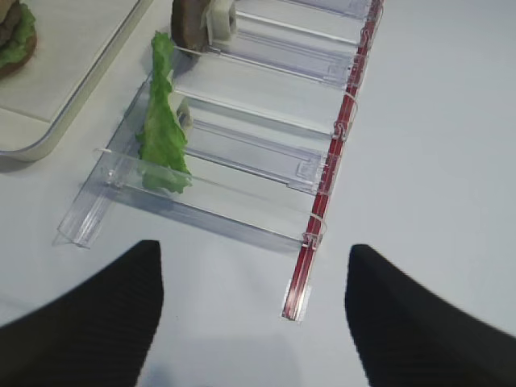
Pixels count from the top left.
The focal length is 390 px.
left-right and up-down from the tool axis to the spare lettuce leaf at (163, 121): 0.063 metres left and 0.009 metres up
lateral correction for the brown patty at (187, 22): left
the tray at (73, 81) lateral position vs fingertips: 0.170 metres left
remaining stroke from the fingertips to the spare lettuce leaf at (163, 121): 0.153 metres
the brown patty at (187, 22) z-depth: 0.323 metres
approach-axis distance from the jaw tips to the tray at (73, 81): 0.271 metres
